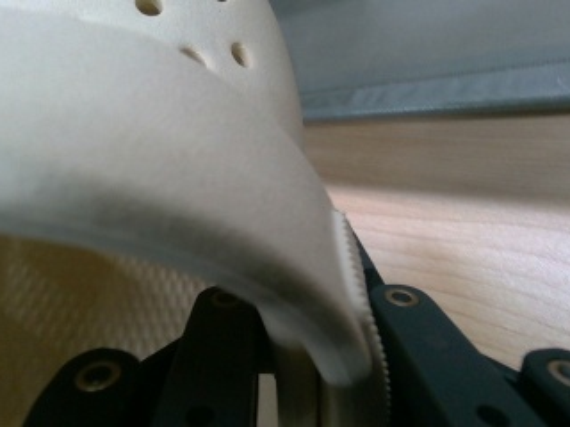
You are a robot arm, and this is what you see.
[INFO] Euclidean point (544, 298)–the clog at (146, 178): 0.194 m
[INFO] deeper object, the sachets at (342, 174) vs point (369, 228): Sachets not found
